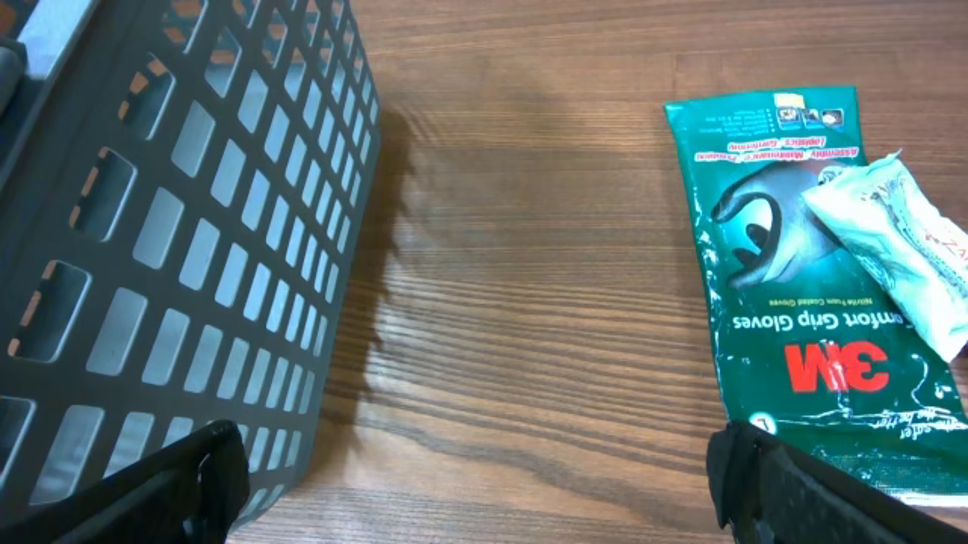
> You're trying to reach the green packet. Move left or right?
right
> From the wrist cam's point of view, where is the grey basket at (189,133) relative to the gripper's aim, horizontally and vertically? I need it in mm. No need to be exact.
left 107 and up 40
> how far is the grey basket in front of gripper along the direction its pointing
I need it in mm. No need to be exact. Digits only.
110
> What is the forward (approach-axis) distance from the jaw tips to the green packet? I need it in mm. No need to be exact. Digits only.
171
